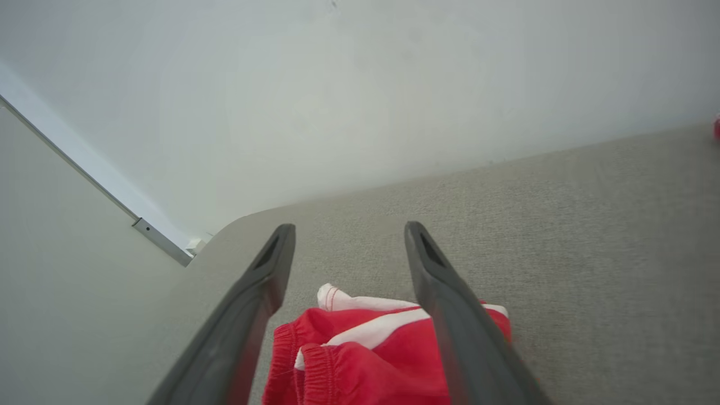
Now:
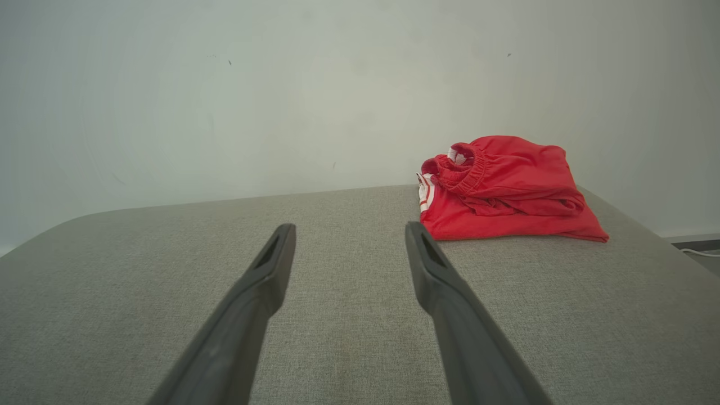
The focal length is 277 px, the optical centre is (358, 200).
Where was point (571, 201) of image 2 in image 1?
out of view
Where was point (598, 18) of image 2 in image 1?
out of view
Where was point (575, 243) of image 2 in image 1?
out of view
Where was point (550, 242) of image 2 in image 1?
out of view
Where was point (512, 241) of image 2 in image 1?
out of view
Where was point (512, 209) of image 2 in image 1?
out of view
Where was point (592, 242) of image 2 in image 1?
out of view
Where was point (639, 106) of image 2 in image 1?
out of view
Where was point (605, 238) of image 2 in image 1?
out of view
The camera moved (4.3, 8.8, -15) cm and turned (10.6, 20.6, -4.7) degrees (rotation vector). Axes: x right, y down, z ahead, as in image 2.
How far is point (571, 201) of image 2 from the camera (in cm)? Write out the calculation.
Same point in image 1: out of view, so can't triangulate
Estimated depth ≈ 27.4 cm
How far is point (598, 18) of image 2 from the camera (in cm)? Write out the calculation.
Same point in image 1: out of view, so can't triangulate
Estimated depth ≈ 41.1 cm
